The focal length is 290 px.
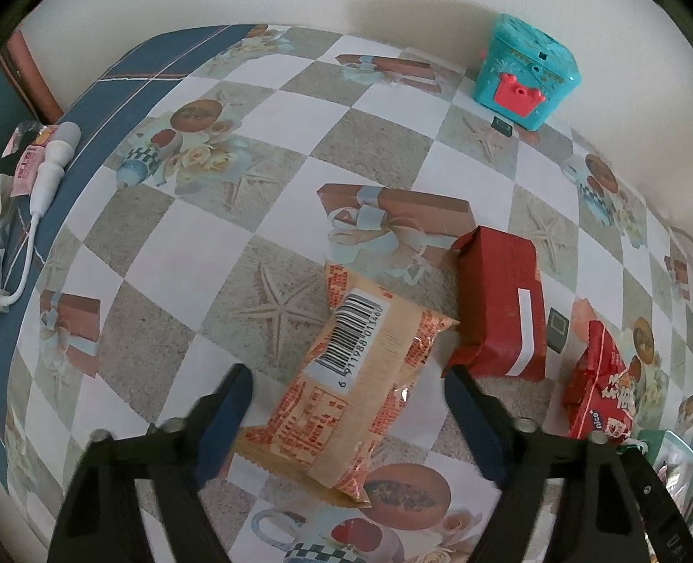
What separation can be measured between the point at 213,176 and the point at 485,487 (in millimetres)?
250

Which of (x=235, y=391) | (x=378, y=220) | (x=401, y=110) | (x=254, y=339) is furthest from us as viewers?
(x=401, y=110)

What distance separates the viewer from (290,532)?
101mm

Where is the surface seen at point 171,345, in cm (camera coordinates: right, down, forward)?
(-9.4, 3.3, 12.9)

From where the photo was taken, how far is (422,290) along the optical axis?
0.476 ft

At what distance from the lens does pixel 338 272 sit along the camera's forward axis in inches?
5.01

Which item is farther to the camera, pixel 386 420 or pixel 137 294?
pixel 137 294

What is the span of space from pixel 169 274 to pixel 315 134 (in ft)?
0.43

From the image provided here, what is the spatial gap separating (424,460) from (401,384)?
58mm

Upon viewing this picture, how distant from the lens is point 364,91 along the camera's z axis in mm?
195

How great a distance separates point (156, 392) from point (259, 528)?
9.2 centimetres

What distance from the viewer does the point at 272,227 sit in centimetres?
15.2

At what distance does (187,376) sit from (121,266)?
3.44 inches

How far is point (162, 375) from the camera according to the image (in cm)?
12.3

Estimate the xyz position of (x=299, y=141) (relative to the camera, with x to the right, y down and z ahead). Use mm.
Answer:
(-31, -94, 173)

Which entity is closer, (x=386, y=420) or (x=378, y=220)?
(x=386, y=420)

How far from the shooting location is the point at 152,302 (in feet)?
0.44

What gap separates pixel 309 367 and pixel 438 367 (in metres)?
0.07

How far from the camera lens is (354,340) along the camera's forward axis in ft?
0.32

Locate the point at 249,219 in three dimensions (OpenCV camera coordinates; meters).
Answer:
(-0.055, -0.036, 0.153)

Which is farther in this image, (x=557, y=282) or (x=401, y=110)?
(x=401, y=110)

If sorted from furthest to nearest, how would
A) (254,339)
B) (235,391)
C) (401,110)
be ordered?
(401,110) > (254,339) > (235,391)

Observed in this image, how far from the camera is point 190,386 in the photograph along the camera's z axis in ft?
0.41
